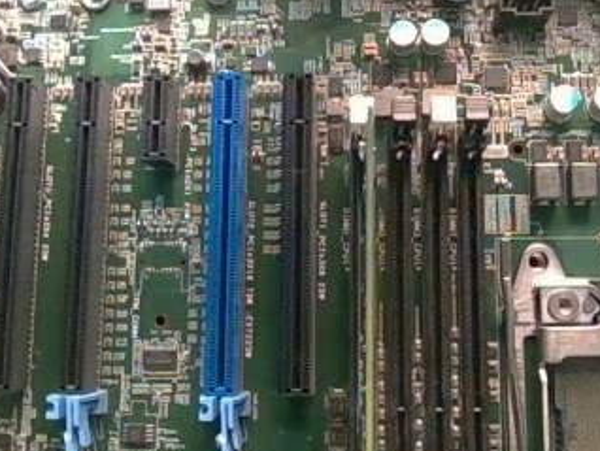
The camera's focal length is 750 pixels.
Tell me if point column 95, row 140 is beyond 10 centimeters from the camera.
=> Yes.
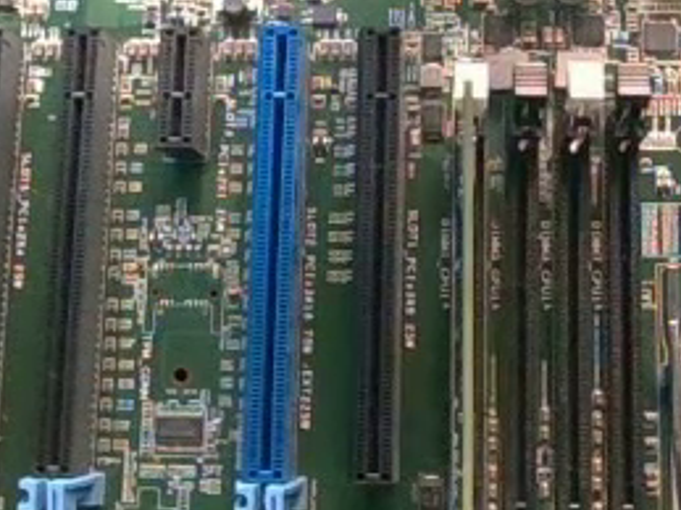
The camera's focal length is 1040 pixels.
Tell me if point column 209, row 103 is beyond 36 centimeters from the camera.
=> No.
